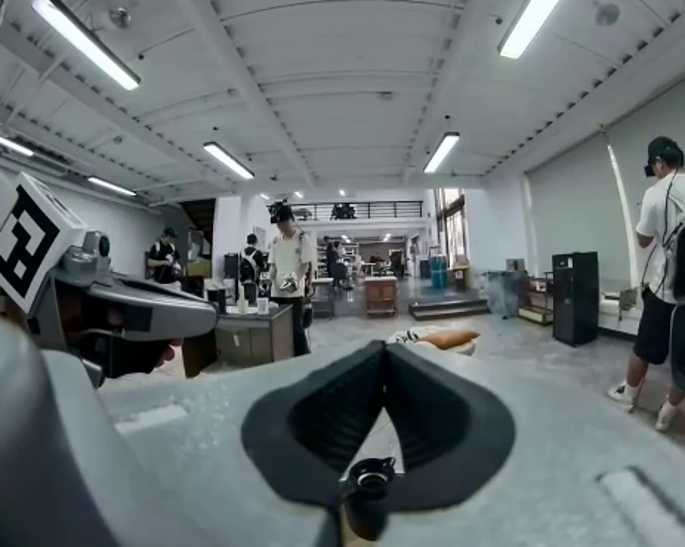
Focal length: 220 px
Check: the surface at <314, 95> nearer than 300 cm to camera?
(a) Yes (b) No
(a)
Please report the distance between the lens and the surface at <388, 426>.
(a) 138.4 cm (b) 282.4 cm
(a)
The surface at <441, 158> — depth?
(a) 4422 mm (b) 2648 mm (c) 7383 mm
(b)
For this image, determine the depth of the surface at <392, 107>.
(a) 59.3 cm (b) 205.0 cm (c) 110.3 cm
(b)
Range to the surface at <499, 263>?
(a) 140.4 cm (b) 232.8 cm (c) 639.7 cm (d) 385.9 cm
(d)
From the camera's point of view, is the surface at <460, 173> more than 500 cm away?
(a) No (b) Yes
(a)
